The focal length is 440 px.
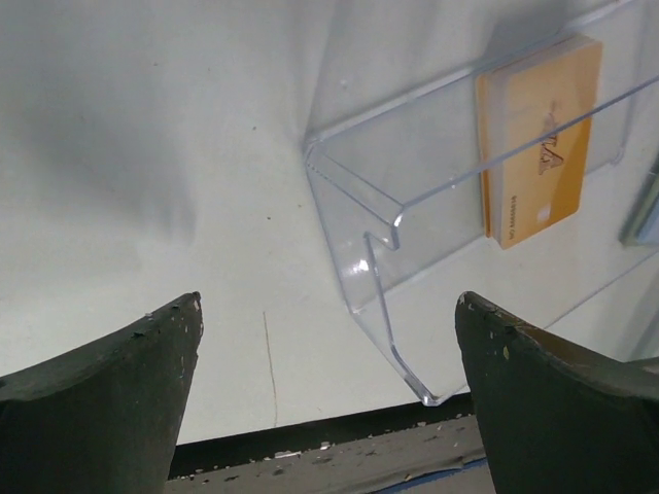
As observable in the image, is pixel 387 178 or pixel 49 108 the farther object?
pixel 387 178

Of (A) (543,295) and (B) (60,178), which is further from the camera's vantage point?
(A) (543,295)

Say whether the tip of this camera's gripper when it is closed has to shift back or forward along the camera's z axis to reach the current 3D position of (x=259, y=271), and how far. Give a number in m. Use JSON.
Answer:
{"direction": "forward", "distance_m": 0.032}

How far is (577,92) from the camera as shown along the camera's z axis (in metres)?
0.19

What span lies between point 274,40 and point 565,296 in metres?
0.27

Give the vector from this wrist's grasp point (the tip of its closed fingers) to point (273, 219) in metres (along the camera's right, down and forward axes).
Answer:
(-0.021, -0.030, 0.025)

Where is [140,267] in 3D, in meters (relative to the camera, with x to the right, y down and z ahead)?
(-0.067, 0.007, 0.157)

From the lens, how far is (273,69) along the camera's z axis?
0.15m

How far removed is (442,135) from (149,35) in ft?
0.40

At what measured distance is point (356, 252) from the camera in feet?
0.66

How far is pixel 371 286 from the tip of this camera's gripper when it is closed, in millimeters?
70

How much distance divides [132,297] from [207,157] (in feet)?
0.19

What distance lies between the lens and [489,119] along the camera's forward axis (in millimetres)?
193

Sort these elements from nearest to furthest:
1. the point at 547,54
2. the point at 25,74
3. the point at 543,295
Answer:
the point at 25,74 < the point at 547,54 < the point at 543,295

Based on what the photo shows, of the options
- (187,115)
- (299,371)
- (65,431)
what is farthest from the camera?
(299,371)

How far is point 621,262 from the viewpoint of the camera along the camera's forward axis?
328 mm

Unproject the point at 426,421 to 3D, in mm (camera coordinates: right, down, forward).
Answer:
(66, 119, 300)

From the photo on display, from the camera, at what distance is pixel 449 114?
0.19m

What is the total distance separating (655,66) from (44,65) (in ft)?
0.95

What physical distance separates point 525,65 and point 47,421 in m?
0.20

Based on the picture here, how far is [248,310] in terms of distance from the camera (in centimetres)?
18.8

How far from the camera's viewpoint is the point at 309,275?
195 mm

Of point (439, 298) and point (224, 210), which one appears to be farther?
point (439, 298)

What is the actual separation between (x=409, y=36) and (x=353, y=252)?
91 millimetres

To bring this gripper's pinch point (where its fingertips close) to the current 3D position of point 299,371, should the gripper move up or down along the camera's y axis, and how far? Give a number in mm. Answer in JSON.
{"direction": "down", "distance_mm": 42}

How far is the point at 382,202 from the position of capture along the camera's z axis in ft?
0.64

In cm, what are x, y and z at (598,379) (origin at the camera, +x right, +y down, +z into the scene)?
(4.7, 2.3, 7.7)
